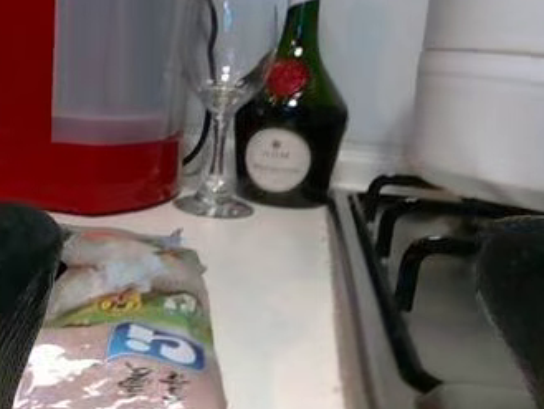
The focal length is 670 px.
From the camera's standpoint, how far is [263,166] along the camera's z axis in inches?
22.08

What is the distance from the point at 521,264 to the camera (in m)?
0.094

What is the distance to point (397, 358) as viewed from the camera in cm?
26.5

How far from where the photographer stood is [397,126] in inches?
25.75

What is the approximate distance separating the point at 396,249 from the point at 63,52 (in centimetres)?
26.2

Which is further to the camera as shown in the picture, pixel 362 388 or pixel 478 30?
pixel 478 30

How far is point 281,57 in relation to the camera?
0.562 m

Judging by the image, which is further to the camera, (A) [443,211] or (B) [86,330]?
(A) [443,211]

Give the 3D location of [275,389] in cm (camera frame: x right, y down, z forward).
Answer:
(0.0, 6.8, 24.9)

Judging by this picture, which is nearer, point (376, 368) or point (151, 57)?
point (376, 368)

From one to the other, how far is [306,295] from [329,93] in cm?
25.4

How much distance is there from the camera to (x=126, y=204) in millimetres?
493

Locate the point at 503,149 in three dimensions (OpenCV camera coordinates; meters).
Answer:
(0.142, -0.034, 0.426)

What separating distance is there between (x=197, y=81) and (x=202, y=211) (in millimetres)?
107

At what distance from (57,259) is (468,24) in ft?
1.308

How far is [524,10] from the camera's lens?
1.358 feet

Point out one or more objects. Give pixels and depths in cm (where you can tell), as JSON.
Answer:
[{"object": "dark green bottle", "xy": [291, 88], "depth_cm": 55.2}, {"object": "clear wine glass", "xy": [227, 81]}]

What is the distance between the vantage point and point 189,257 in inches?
12.16
